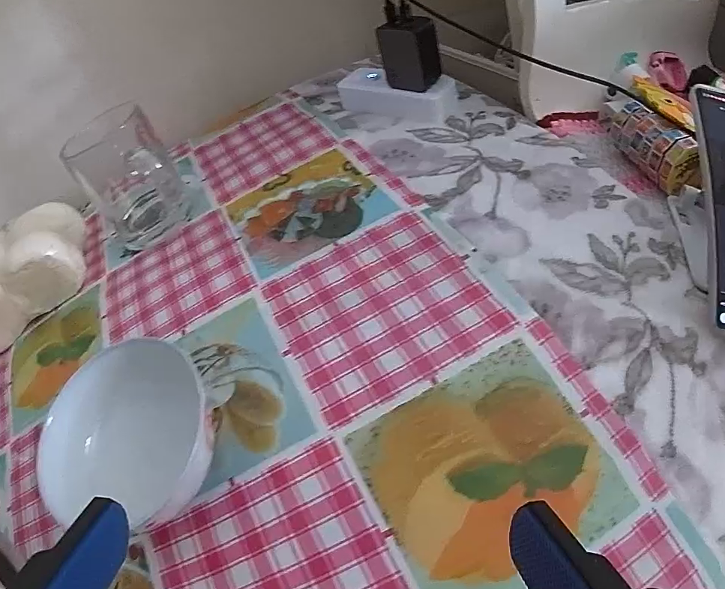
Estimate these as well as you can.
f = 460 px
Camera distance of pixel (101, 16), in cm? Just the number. 39.5
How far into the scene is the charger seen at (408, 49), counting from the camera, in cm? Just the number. 36.1
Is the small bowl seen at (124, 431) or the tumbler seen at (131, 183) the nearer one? small bowl
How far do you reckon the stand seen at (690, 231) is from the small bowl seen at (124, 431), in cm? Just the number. 40.5
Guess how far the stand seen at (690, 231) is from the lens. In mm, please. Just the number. 277
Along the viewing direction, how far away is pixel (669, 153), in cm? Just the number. 29.0
